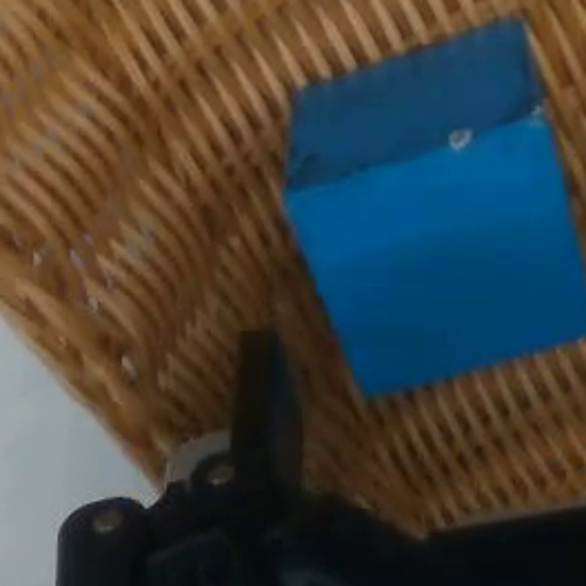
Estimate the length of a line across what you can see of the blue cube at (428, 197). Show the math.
True size ≈ 6.8 cm
Edges: (388, 60), (479, 367)
Size in the image = sqrt((479 - 388)^2 + (367 - 60)^2) = 320 px
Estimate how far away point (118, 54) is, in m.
0.29
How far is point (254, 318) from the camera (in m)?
0.32
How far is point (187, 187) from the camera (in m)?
0.30
